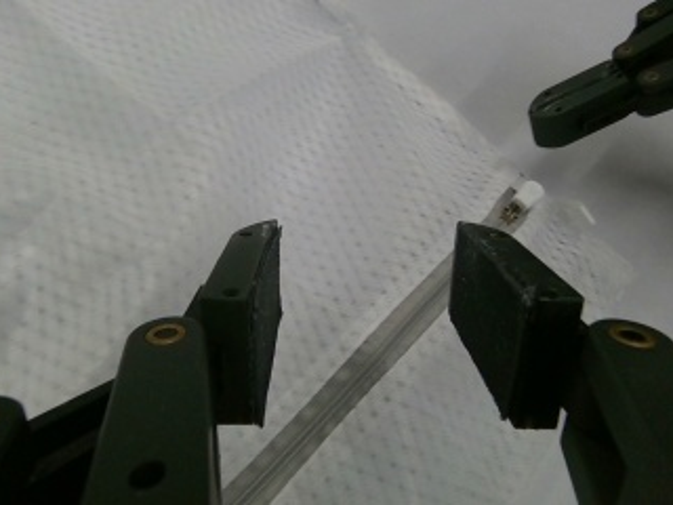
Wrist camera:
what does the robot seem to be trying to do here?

work the zipper on a bag

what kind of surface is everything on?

it looks like a plain, pale white or light grey surface.

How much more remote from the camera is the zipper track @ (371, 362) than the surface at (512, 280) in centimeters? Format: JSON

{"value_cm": 9.5}

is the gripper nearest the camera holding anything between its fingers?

no, its jaws are open and empty

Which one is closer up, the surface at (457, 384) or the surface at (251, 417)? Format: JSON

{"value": "surface at (251, 417)"}

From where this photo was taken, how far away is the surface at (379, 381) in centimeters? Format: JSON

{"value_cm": 17.5}

